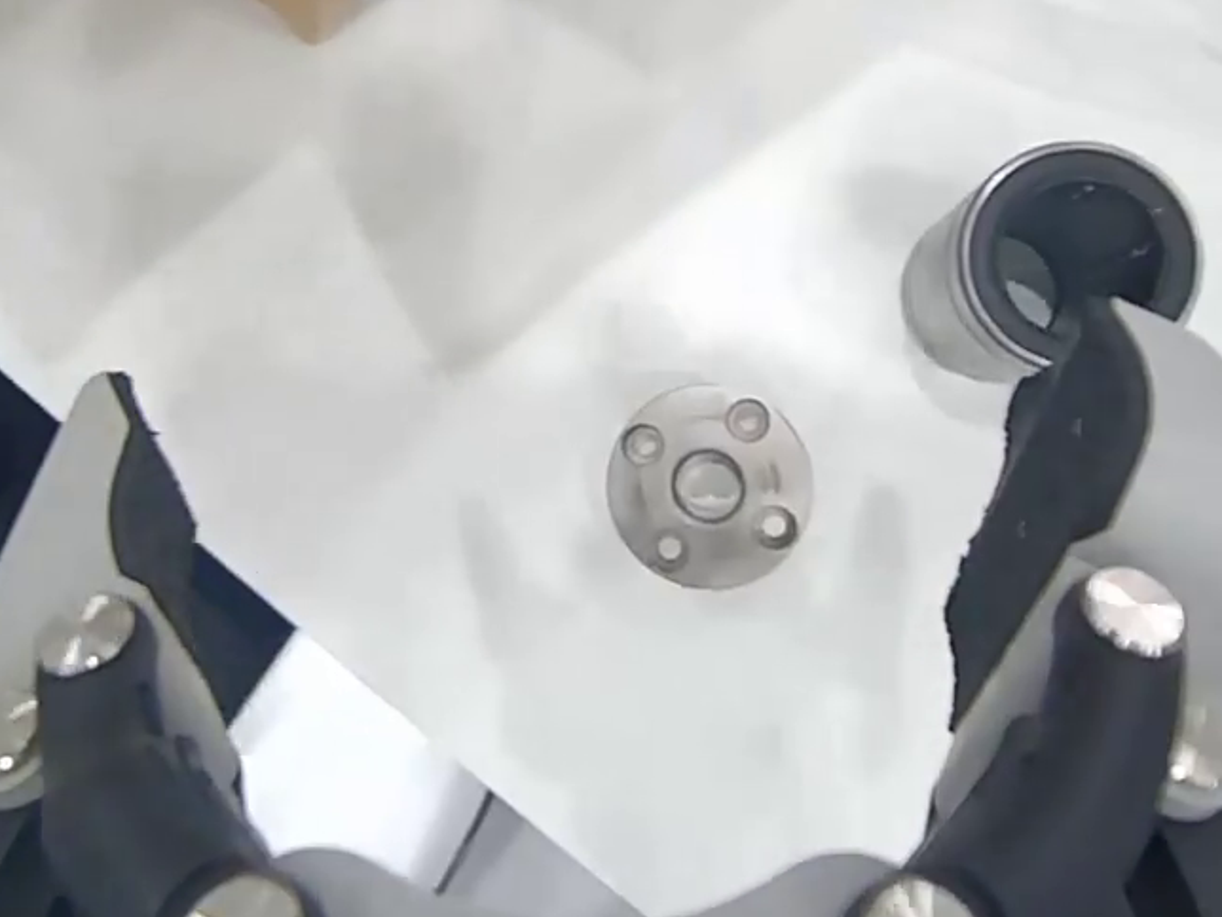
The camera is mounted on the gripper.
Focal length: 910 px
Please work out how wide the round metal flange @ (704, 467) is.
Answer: 5.8 cm
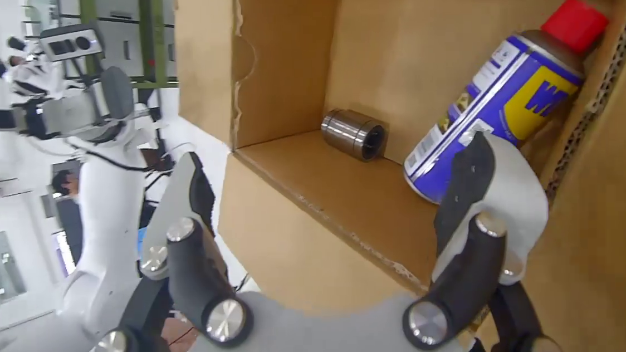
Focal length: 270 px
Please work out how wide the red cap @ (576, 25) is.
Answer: 3.3 cm
